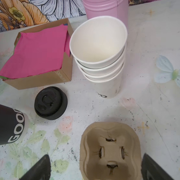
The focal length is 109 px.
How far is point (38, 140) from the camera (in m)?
0.303
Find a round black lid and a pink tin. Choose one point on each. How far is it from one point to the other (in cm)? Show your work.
Round black lid: at (50, 103), depth ≈ 29.8 cm
Pink tin: at (104, 7), depth ≈ 22.1 cm
Offset in the image plane ≈ 23.4 cm
Depth offset = 29.8 - 22.1 = 7.7 cm
Straight-line distance = √(offset in the image plane² + depth offset²) = √(23.4² + 7.7²) = 24.6 cm
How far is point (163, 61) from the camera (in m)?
0.302
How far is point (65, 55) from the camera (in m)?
0.325
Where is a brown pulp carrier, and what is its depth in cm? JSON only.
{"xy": [89, 135], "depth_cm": 21.4}
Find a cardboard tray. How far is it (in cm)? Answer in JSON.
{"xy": [44, 80], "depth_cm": 34.0}
